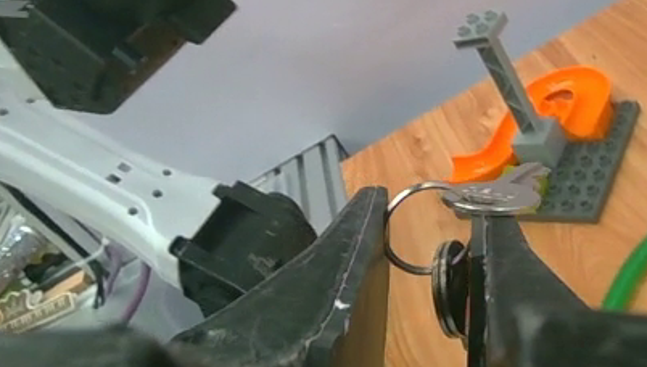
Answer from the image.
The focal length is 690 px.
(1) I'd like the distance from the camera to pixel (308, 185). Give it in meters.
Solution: 0.755 meters
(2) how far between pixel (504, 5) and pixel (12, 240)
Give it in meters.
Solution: 0.664 meters
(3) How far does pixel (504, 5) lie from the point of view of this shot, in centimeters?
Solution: 73.1 centimeters
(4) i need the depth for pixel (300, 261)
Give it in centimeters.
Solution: 10.6 centimeters
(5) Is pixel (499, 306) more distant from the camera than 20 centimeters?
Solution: No
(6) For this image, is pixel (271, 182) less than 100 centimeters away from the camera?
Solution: Yes
